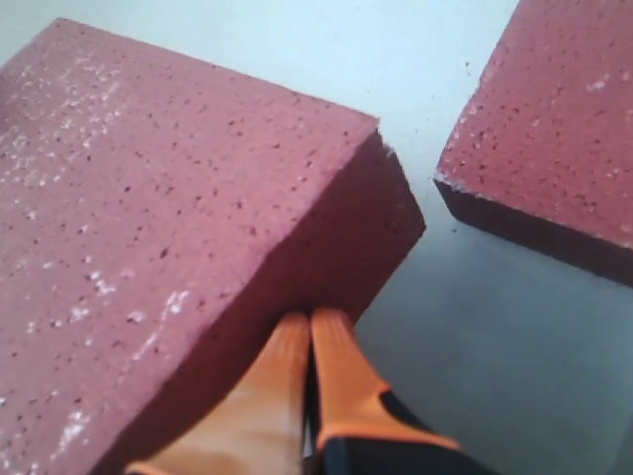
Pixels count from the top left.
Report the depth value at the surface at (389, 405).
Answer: The camera is separated from the surface at (389, 405) by 7.7 cm.
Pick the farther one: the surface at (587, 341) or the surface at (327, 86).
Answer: Of the surface at (587, 341) and the surface at (327, 86), the one with the larger depth is the surface at (327, 86).
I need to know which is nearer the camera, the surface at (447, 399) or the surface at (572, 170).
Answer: Comparing the surface at (447, 399) with the surface at (572, 170), the nearer to the camera is the surface at (572, 170).
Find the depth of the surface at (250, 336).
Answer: From the viewpoint of this photo, the surface at (250, 336) is 11.3 cm away.
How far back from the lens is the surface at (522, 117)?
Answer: The surface at (522, 117) has a depth from the camera of 18.9 cm.
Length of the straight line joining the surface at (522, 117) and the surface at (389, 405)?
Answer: The direct distance between the surface at (522, 117) and the surface at (389, 405) works out to 14.8 cm.
